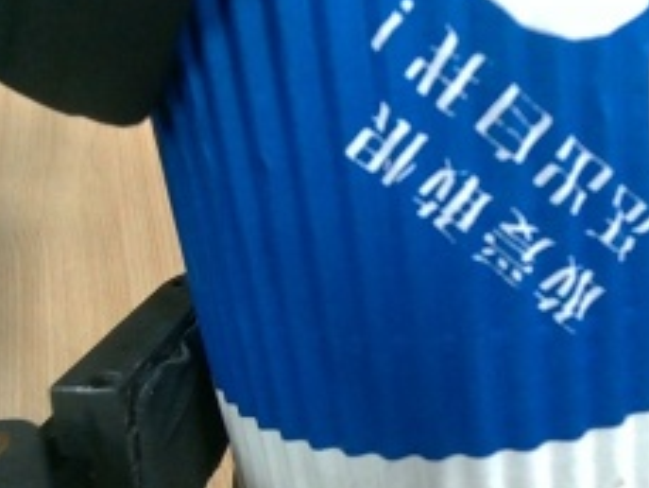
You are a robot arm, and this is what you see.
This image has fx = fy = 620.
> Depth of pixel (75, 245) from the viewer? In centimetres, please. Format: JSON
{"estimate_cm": 25.2}
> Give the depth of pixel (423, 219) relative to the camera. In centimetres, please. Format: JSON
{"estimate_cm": 4.8}
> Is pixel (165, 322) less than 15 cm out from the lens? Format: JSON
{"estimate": true}
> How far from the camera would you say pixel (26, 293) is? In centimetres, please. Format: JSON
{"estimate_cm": 23.8}
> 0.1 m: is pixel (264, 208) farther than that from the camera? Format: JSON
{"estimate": false}
